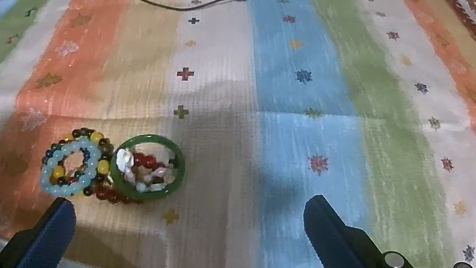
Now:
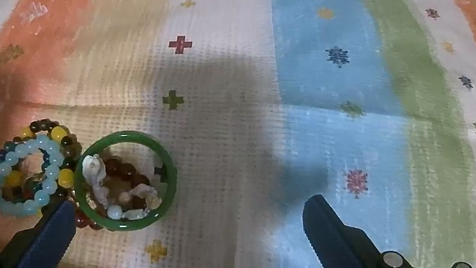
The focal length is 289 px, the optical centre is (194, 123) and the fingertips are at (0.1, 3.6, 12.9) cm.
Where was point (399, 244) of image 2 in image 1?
[360, 212]
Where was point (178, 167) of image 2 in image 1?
[186, 158]
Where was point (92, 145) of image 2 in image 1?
[122, 144]
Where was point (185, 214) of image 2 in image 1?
[192, 190]
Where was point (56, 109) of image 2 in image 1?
[92, 120]
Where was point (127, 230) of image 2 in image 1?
[149, 201]
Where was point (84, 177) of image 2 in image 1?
[118, 165]
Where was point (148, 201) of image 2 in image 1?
[165, 178]
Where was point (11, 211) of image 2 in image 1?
[57, 192]
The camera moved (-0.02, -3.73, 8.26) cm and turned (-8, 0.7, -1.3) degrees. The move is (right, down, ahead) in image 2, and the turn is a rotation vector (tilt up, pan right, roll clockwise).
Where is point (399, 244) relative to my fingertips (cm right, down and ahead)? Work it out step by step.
In image 1: (360, 212)
Lens distortion: too large to triangulate
Depth ≈ 16.2 cm
Right of the camera ≈ 15.5 cm
Down from the camera ≈ 9.1 cm
Offset = (right, down, depth) - fingertips = (15.5, 9.1, 16.2) - (0.1, 3.6, 12.9) = (15.4, 5.5, 3.3) cm
Would the fingertips close on that exact spot? no
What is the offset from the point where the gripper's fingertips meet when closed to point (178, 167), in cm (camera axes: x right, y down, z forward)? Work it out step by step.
In image 1: (186, 158)
Lens distortion: small
With the camera's turn undone = (186, 158) rotated by (8, -0.7, 1.3) degrees = (182, 117)
Shift in y = 117 - 167 = -50 px
Pixels from centre = 117 - 123 = -6 px
Depth = (focal length × move down - pixels from centre × move ahead) / shift = (289 × (-3.73) - (-6) × 8.26) / (-50) = (-1077.97 - (-49.56)) / (-50) = -1028.41 / (-50) = 20.6 cm
Right of the camera = (x - centre x) × depth / focal length = (178 - 194) × 20.6 / 289 = -1.1 cm
Down from the camera = (y - centre y) × depth / focal length = (167 - 123) × 20.6 / 289 = 3.1 cm
Offset = (right, down, depth) - fingertips = (-1.1, 3.1, 20.6) - (0.1, 3.6, 12.9) = (-1.2, -0.5, 7.7) cm
Would the fingertips close on that exact spot? no
